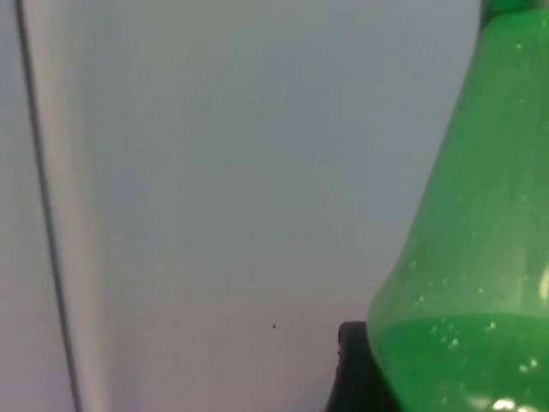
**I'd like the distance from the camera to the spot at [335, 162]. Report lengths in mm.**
295 mm

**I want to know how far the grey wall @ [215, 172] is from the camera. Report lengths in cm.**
24.0 cm

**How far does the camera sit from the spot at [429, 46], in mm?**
318 mm

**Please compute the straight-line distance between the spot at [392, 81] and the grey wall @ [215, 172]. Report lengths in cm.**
13.4 cm

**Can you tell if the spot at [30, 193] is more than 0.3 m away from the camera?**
no

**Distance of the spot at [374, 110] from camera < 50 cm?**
yes

